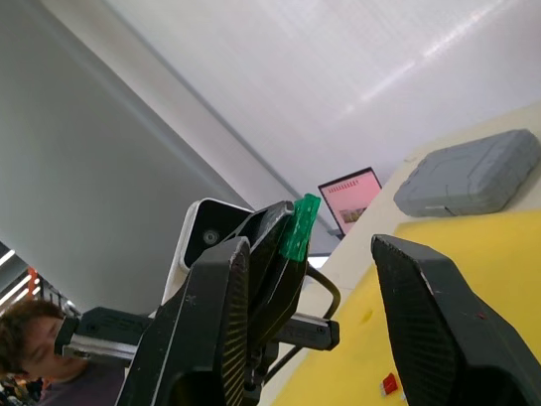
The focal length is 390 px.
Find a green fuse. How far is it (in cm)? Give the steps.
Position in the image: (303, 228)
Edge pixels: (291, 259), (311, 194)
Size in the image = sqrt((311 - 291)^2 + (259 - 194)^2) = 68 px
Real size: about 2.0 cm
Distance from the camera = focal length * real size / size in the image = 390 * 2.0 / 68 = 11.5 cm
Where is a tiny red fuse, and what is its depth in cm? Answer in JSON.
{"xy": [389, 384], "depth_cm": 37.2}
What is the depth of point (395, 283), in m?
0.089
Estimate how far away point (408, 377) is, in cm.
8.1
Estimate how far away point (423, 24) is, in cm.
78.2
